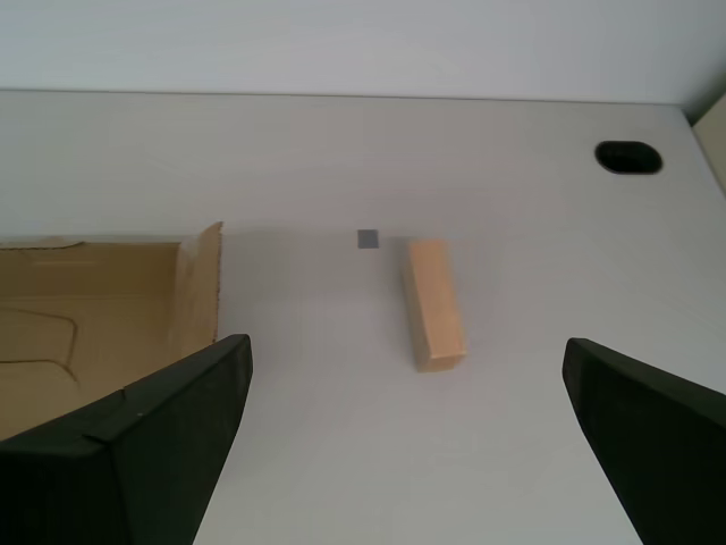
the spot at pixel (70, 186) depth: 51.5 cm
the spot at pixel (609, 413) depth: 8.8 cm
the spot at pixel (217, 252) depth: 31.0 cm
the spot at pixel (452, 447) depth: 42.6 cm
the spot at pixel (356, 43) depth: 54.8 cm
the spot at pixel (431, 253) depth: 44.8 cm
